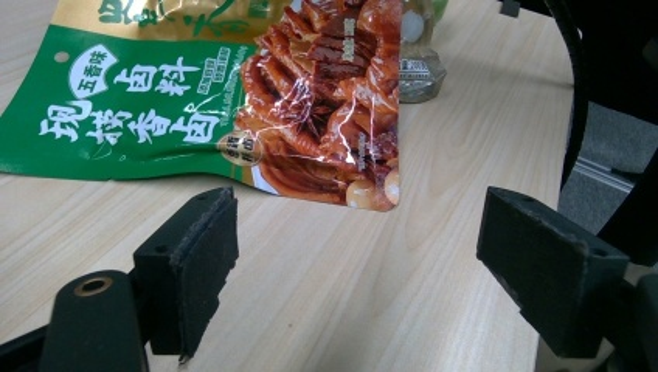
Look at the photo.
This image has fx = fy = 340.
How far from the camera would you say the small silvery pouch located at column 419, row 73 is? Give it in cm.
Relative to the camera, the small silvery pouch located at column 419, row 73 sits at a depth of 24.8cm.
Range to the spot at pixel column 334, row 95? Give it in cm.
From the look of it, the spot at pixel column 334, row 95 is 20.9cm from the camera.
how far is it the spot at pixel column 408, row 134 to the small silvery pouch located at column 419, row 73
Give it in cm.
The real-world distance between the spot at pixel column 408, row 134 and the small silvery pouch located at column 419, row 73 is approximately 5.0cm.
